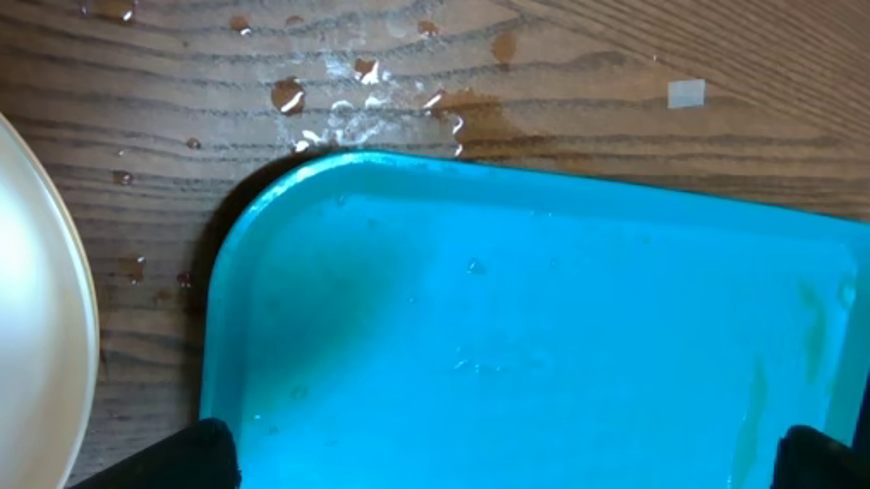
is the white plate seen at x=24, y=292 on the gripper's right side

no

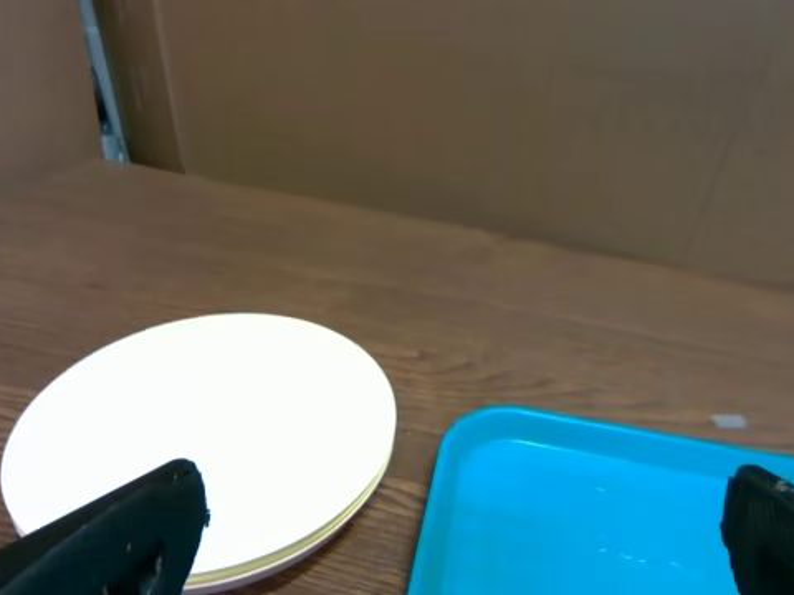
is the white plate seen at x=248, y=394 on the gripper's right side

no

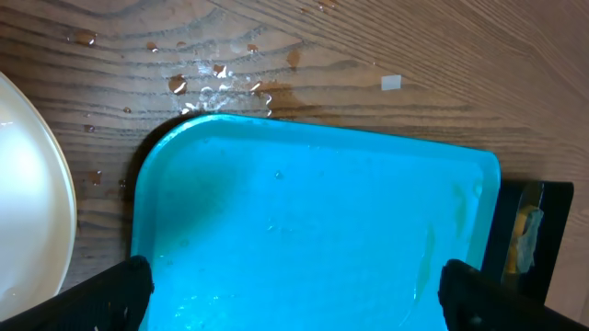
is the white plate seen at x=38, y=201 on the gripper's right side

no

